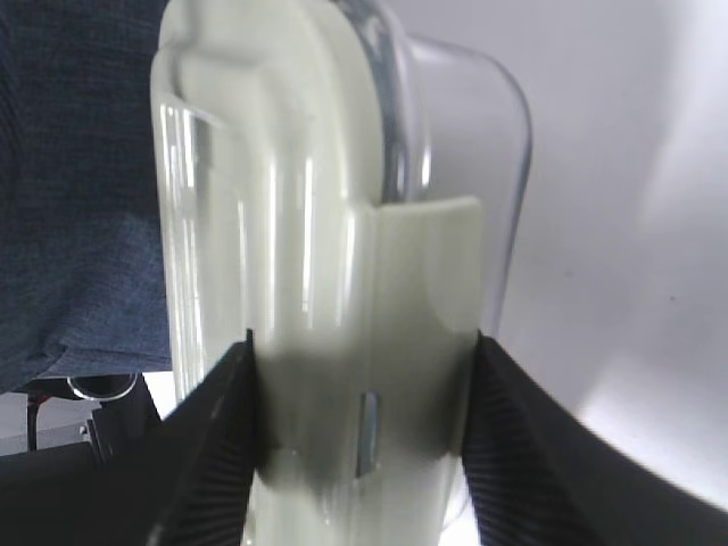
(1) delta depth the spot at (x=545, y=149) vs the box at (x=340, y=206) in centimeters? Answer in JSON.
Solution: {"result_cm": 4}
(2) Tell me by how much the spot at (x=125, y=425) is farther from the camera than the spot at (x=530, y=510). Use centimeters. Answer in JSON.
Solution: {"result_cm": 45}
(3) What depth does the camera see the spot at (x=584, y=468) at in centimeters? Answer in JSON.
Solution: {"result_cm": 7}
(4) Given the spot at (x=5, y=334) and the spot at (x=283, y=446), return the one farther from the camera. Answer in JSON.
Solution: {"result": "spot at (x=5, y=334)"}
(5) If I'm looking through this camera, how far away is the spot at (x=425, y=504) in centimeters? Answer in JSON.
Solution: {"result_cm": 11}
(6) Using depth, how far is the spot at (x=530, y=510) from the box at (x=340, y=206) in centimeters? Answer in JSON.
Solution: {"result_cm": 5}
